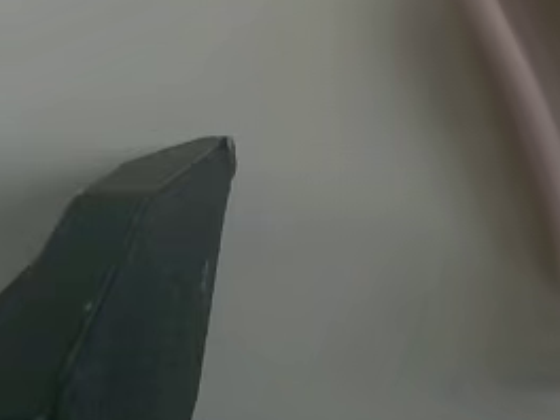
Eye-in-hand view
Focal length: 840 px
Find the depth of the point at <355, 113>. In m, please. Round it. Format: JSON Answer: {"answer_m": 0.12}
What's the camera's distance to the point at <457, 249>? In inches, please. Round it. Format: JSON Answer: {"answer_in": 5}
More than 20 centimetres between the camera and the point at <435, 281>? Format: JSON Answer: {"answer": false}
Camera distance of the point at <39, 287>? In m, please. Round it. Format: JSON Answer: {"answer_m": 0.07}
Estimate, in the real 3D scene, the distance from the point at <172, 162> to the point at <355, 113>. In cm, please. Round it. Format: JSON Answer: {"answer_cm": 3}
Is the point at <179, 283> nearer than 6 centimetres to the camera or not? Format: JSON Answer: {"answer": false}
